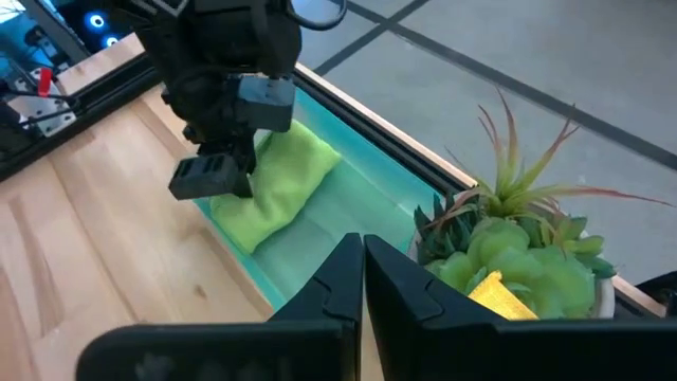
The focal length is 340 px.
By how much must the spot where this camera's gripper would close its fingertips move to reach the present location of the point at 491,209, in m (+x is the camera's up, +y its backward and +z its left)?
(0.005, -0.120, -0.093)

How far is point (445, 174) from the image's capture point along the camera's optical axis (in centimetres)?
40.3

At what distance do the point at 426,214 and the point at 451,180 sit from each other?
171 mm

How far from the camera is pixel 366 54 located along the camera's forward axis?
6.149 feet

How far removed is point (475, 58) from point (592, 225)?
3.217ft

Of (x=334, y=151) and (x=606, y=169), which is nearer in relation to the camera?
(x=334, y=151)

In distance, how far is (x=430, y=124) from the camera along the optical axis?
1.562m

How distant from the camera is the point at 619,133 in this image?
1.417 m

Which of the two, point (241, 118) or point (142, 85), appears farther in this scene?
point (142, 85)

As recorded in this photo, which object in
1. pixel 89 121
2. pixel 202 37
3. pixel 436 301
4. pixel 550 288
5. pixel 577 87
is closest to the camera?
pixel 436 301

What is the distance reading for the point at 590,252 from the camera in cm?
21.9

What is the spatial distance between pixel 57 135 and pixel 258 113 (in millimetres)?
408

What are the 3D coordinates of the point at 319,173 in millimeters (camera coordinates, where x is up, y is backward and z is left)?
(20, -416, 20)

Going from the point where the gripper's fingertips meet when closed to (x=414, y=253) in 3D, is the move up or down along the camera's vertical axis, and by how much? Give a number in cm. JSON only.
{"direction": "down", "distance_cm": 2.7}

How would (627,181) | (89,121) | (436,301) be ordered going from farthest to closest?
(627,181) > (89,121) > (436,301)

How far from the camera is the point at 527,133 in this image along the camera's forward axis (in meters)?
1.472

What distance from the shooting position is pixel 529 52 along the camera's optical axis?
173.0 cm

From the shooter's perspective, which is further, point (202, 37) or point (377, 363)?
point (377, 363)

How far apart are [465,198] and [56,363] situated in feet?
1.457

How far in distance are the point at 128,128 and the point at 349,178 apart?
0.369 meters

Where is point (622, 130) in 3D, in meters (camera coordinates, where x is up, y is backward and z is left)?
(0.245, -1.424, -1.196)

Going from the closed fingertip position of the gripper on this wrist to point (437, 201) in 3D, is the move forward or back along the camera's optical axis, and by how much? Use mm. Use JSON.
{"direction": "forward", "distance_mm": 127}

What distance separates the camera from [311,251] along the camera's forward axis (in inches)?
15.51

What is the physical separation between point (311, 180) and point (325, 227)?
0.058 m

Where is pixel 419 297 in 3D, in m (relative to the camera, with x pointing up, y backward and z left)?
(-0.021, -0.066, -0.016)

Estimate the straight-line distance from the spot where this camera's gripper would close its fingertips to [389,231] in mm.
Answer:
290

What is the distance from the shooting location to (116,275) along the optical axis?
1.339ft
